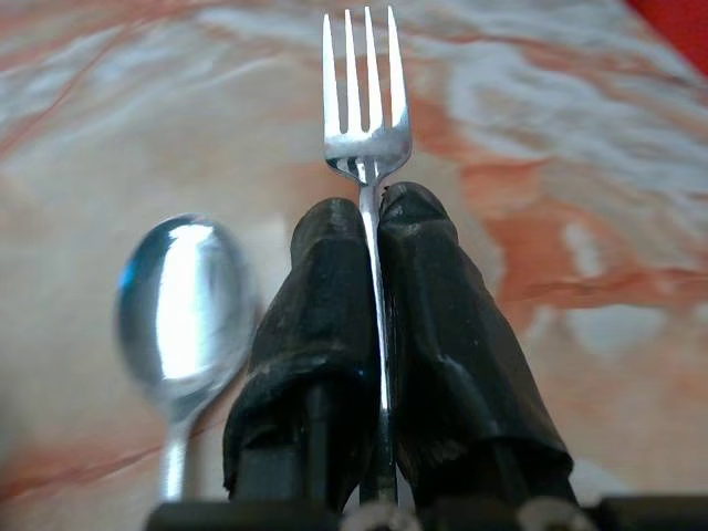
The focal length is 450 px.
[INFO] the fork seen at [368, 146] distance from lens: 11.7 centimeters.
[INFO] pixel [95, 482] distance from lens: 10.4 centimeters.
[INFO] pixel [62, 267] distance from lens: 14.2 centimeters.
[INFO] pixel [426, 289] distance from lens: 6.5 centimeters.
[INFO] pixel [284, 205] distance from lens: 15.5 centimeters.
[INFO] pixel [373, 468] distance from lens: 6.7 centimeters.
